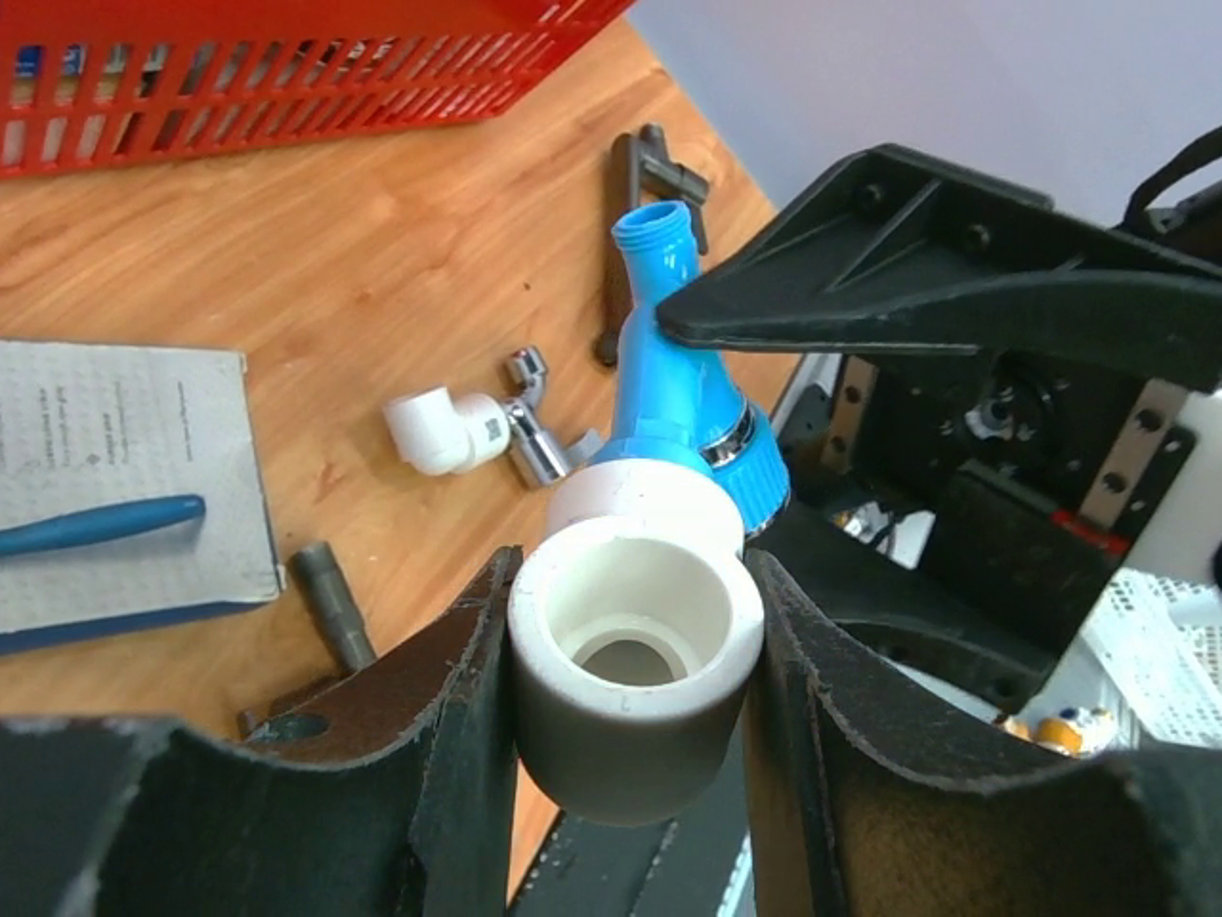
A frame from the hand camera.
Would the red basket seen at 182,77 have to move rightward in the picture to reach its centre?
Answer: Yes.
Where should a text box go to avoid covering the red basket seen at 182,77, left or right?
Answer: Right.
